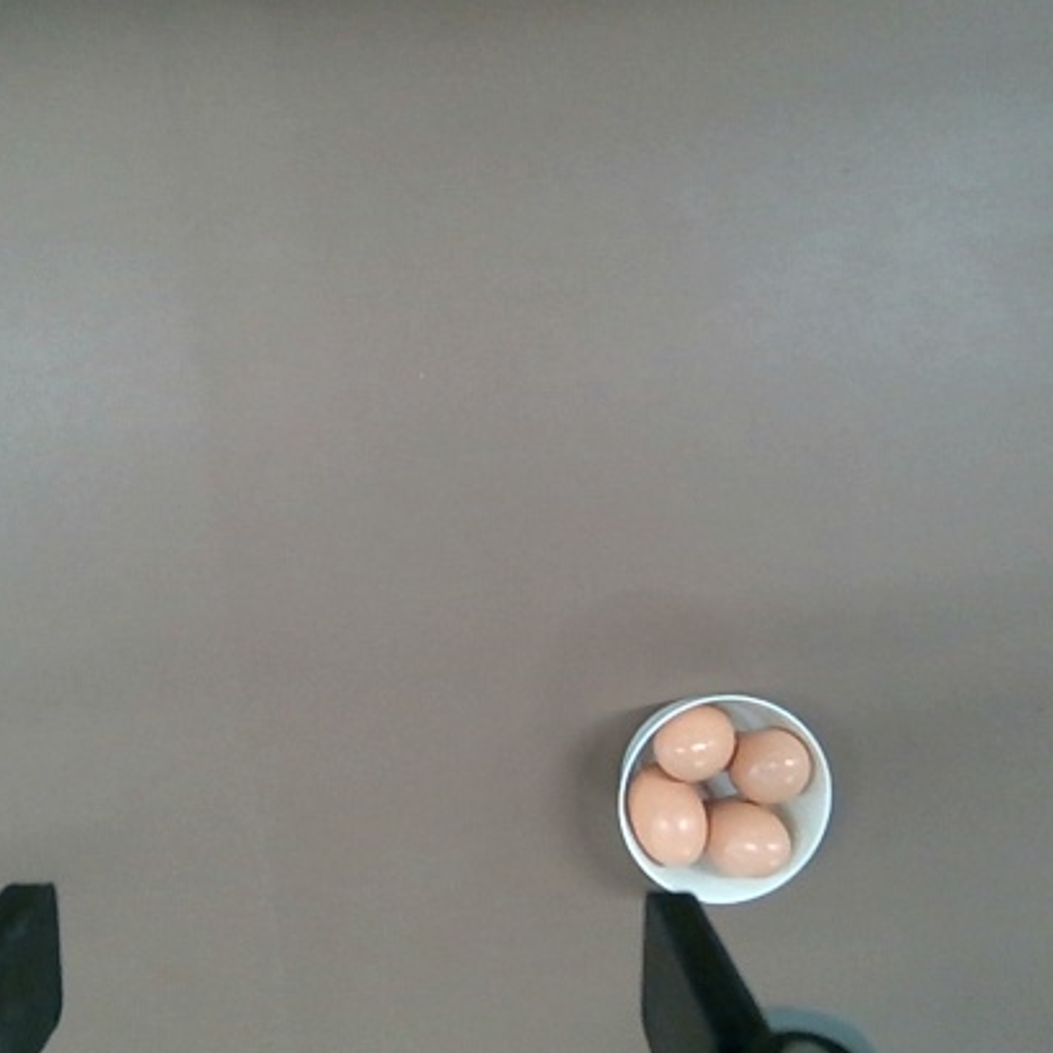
open gripper how much for the brown egg at x=747, y=843?
About 0.043 m
Give me the range from the camera to the brown egg at x=747, y=843.
About 0.538 m
